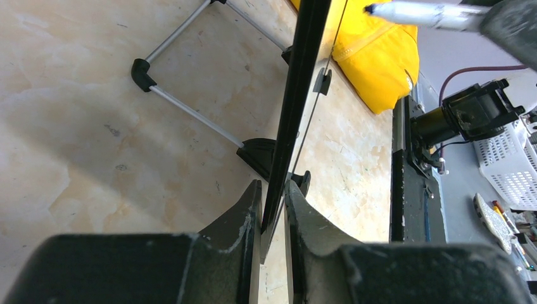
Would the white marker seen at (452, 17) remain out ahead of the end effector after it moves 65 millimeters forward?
no
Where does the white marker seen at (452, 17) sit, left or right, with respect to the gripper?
For the white marker seen at (452, 17), it's right.
